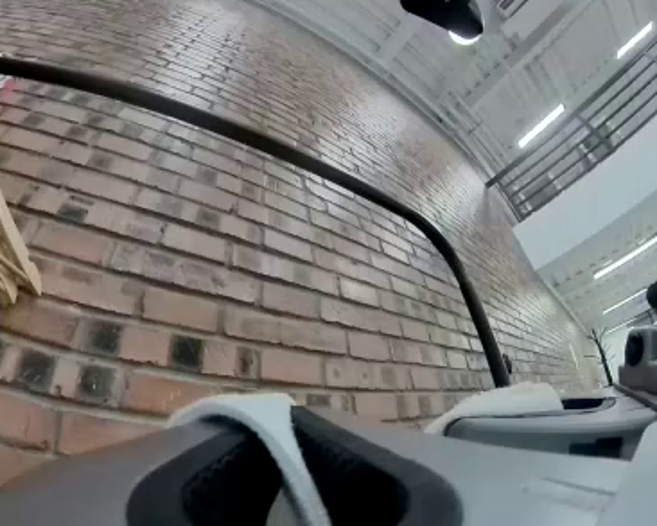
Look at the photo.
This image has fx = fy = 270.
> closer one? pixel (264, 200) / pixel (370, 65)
pixel (264, 200)
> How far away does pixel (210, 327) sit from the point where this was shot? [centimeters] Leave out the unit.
35.5
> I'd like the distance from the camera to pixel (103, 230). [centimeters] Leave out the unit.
31.9
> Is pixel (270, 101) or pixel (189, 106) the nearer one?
pixel (189, 106)
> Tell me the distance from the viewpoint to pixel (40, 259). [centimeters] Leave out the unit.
24.0
